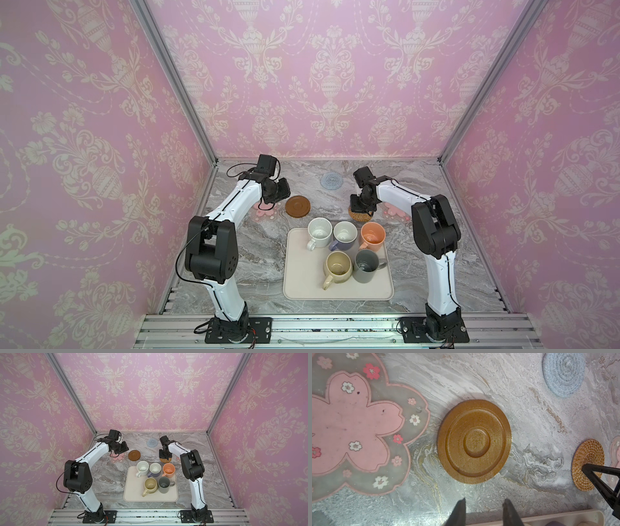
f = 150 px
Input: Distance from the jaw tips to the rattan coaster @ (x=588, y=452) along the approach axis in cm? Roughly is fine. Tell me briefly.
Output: Approx. 20 cm.
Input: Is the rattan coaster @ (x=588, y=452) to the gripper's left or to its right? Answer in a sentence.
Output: Pretty sure it's right.
